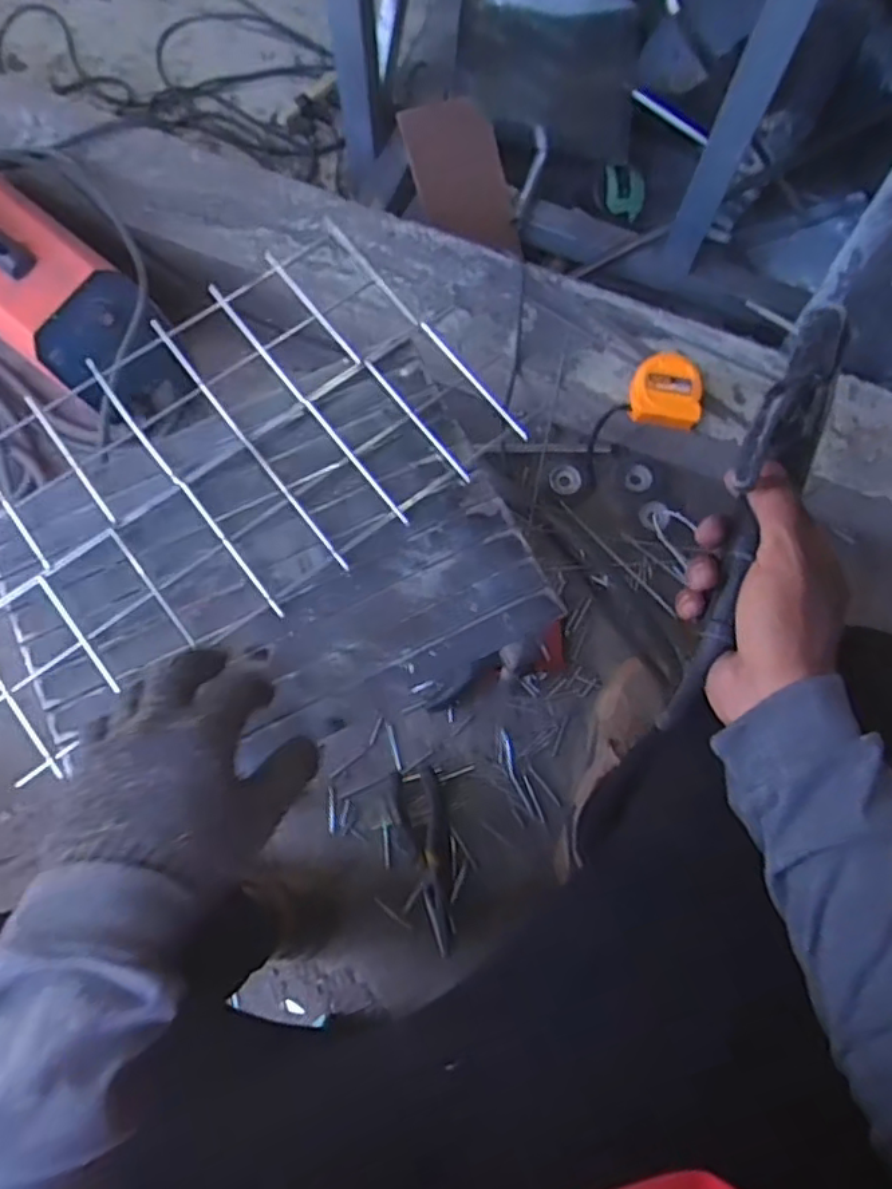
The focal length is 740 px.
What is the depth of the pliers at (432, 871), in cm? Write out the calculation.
Opposite edges: (398, 771), (444, 954)
Actual size across the view ≈ 21.3 cm
Size in the image = √((444 − 398)² + (954 − 771)²) = 189 px
Depth = focal length × actual size / size in the image = 740 × 21.3 / 189 = 83.4 cm
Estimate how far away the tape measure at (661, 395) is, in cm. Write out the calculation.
Opposite edges: (666, 351), (666, 427)
Actual size across the view ≈ 8.7 cm
Size in the image = 427 − 351 = 76 px
Depth = focal length × actual size / size in the image = 740 × 8.7 / 76 = 84.7 cm
